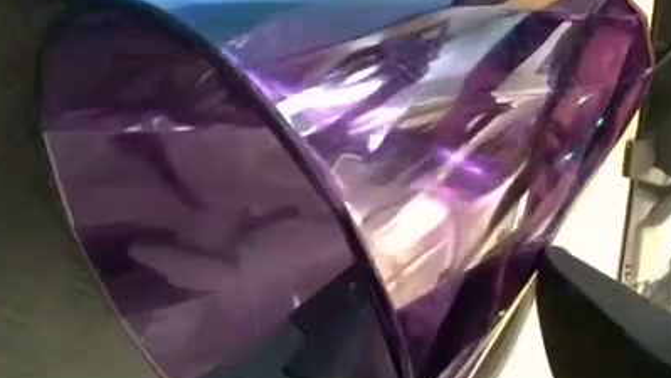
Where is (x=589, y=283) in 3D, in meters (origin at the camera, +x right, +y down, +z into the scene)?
(0.041, 0.015, 0.082)

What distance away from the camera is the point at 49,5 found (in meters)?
0.11

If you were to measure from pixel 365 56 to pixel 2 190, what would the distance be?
79 millimetres

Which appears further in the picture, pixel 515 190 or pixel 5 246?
pixel 5 246

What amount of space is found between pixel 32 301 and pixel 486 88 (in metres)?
0.10

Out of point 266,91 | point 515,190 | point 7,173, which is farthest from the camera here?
point 7,173

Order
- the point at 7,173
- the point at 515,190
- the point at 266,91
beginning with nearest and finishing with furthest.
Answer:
the point at 266,91 → the point at 515,190 → the point at 7,173

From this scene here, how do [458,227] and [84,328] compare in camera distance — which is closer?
[458,227]

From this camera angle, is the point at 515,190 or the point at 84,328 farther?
the point at 84,328

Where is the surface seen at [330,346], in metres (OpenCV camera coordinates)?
(0.000, 0.020, 0.068)

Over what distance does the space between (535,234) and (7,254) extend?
0.10 m

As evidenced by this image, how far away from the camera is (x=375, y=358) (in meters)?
0.08

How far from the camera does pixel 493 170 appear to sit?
0.297ft

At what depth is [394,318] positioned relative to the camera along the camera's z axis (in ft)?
0.24

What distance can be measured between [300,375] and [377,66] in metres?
0.04

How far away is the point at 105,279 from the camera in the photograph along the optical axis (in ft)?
0.43

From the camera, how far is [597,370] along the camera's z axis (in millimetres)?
73

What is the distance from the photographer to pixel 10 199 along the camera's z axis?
4.56 inches

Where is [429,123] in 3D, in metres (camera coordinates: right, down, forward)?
(0.015, -0.010, 0.083)

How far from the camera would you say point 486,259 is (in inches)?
3.50

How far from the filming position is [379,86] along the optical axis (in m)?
0.08

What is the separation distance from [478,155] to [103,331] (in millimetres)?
97
